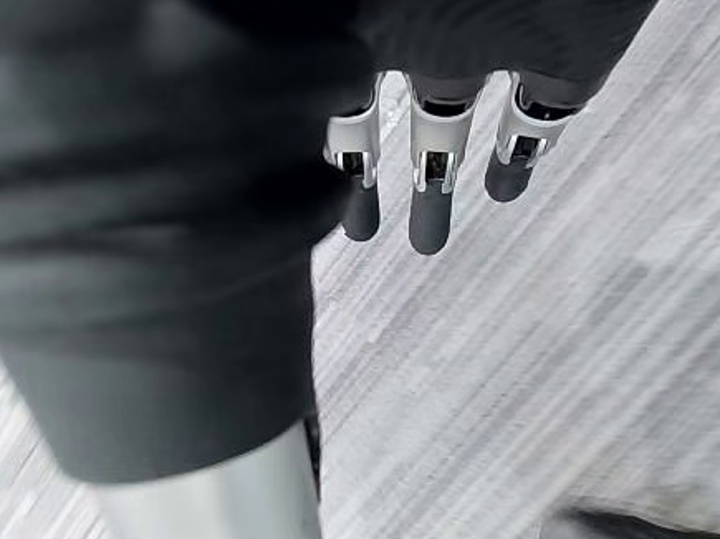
the surface at x=510, y=321 compared to the surface at x=220, y=536, nearer - The surface at x=220, y=536.
3D distance between the surface at x=621, y=493 and the surface at x=280, y=455 - 22.5 inches.
the surface at x=220, y=536–the surface at x=510, y=321 distance - 22.1 inches.
the surface at x=561, y=305 depth - 22.0 inches.
the surface at x=394, y=435 depth estimate - 25.7 inches.
the surface at x=694, y=470 depth value - 19.1 inches.
the surface at x=621, y=493 camera range - 20.2 inches.
camera range to the surface at x=280, y=455 - 2.6 inches.
